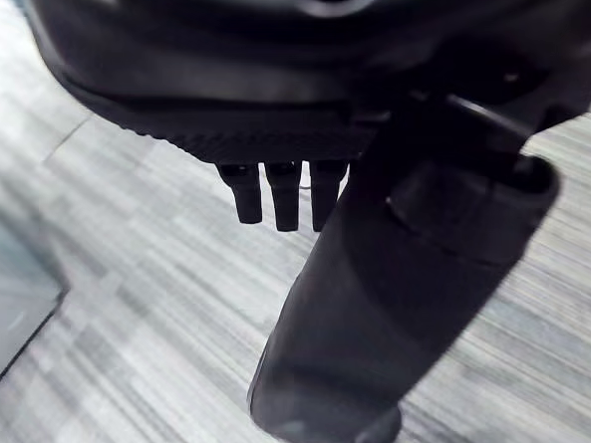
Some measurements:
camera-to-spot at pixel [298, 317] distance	7.6 centimetres
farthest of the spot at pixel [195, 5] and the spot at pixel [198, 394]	The spot at pixel [198, 394]
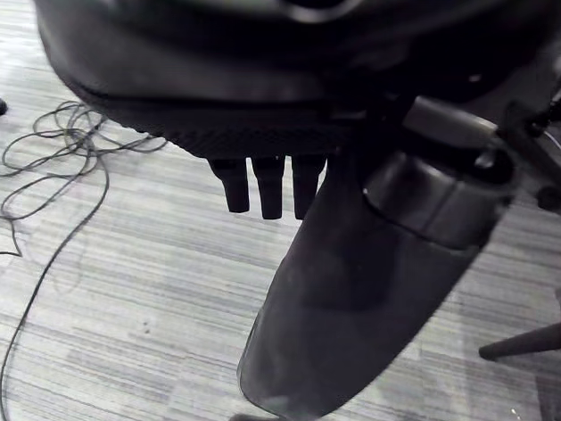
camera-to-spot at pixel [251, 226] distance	73.5 centimetres
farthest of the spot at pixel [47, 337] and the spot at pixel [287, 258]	The spot at pixel [47, 337]
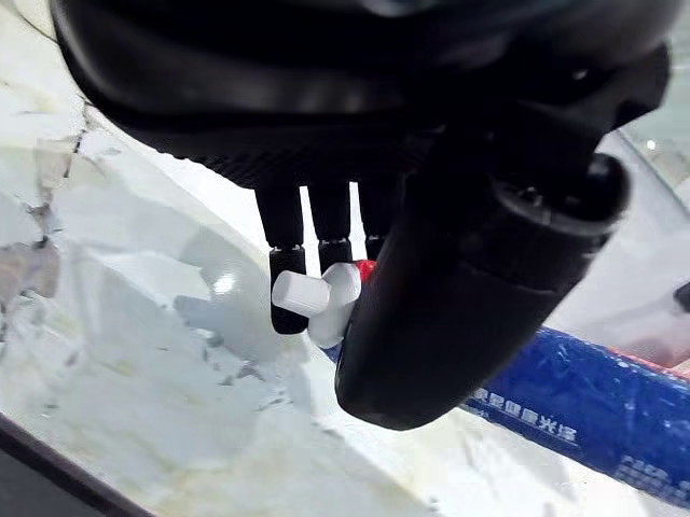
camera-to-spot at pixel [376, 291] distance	6.2 centimetres
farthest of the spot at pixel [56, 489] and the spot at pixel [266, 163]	The spot at pixel [56, 489]
